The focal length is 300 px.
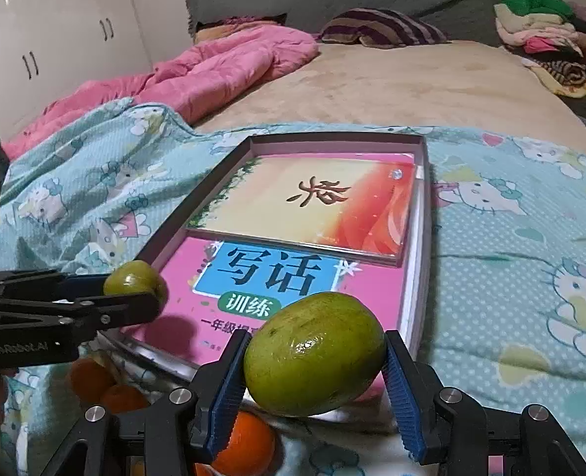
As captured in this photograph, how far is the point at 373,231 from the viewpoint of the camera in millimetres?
234

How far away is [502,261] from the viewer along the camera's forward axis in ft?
0.62

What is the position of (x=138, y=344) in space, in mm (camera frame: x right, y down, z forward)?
(-112, 73, 188)

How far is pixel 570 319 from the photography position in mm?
132

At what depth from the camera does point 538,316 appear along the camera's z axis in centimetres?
14.0

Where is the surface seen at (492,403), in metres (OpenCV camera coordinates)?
(0.106, 0.088, 0.120)

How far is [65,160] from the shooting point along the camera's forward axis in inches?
16.26

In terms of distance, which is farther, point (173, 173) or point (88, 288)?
point (173, 173)

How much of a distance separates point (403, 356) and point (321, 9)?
2.04 metres

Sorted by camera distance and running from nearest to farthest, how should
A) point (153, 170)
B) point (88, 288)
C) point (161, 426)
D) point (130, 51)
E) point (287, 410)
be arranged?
point (161, 426)
point (287, 410)
point (88, 288)
point (153, 170)
point (130, 51)

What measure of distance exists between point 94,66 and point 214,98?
7.266 feet

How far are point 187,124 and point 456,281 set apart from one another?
1.738 ft

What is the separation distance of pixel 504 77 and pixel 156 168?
876 millimetres

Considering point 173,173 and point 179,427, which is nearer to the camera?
point 179,427

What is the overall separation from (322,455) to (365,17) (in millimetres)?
1569

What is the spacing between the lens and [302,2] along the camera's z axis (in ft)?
4.96

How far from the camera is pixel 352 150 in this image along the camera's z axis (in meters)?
0.34

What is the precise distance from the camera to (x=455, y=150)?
12.76 inches

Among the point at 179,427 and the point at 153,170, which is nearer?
the point at 179,427

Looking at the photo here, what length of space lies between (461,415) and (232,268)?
0.699ft

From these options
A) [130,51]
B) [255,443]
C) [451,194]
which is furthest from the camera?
[130,51]

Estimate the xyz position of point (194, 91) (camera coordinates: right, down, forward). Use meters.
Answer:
(-0.220, -0.322, 0.590)

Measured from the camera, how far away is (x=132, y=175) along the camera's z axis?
45.2 centimetres
